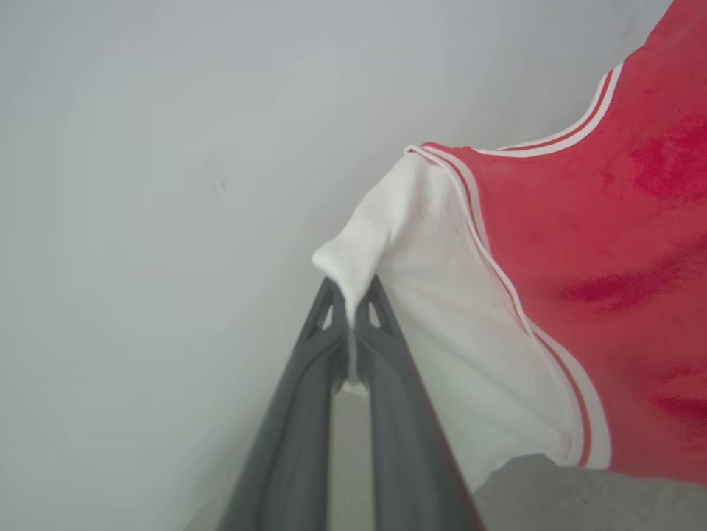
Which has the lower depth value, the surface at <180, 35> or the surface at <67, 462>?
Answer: the surface at <180, 35>
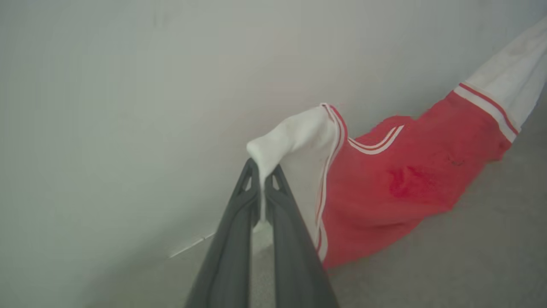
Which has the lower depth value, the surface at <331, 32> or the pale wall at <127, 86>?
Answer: the pale wall at <127, 86>
